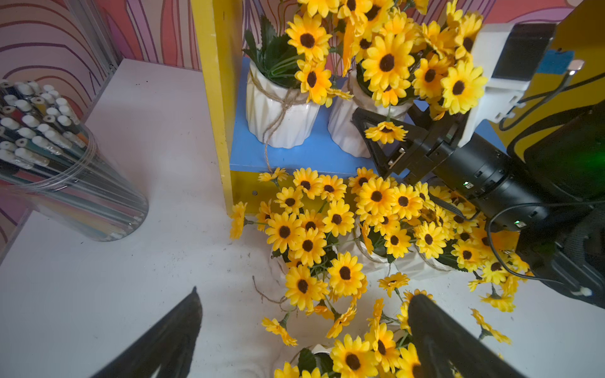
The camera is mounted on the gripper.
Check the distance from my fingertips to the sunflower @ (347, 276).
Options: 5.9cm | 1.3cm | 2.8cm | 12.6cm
12.6cm
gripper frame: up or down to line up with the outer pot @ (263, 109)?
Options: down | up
up
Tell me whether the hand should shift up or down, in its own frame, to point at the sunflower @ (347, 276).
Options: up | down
down
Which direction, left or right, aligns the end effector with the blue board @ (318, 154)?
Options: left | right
right
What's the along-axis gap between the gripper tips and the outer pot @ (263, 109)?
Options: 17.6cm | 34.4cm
17.6cm
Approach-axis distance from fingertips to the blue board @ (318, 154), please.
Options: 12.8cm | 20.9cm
20.9cm
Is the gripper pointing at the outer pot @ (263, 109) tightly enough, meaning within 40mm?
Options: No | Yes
No
